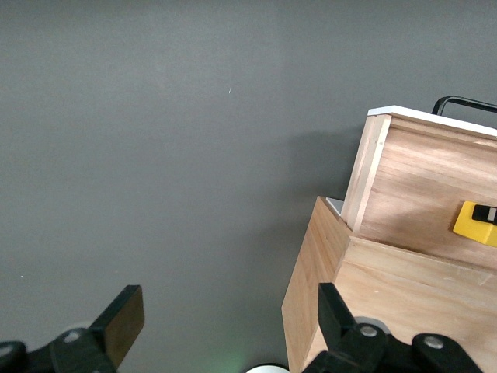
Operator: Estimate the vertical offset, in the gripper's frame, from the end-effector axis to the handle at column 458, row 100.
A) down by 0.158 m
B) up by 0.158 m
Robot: B)
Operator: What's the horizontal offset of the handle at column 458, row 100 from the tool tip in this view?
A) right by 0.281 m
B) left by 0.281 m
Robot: A)
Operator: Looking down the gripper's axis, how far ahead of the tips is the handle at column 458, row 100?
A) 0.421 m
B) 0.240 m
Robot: B)
